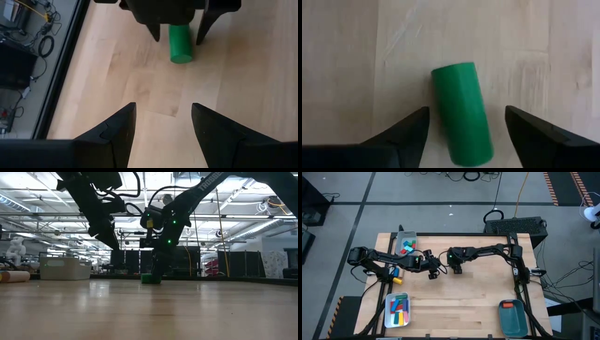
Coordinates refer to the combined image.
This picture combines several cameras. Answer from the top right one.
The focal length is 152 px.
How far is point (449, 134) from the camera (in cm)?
9.4
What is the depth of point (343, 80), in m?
0.10
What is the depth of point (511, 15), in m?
0.12
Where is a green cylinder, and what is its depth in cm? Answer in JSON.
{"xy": [462, 111], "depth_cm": 9.0}
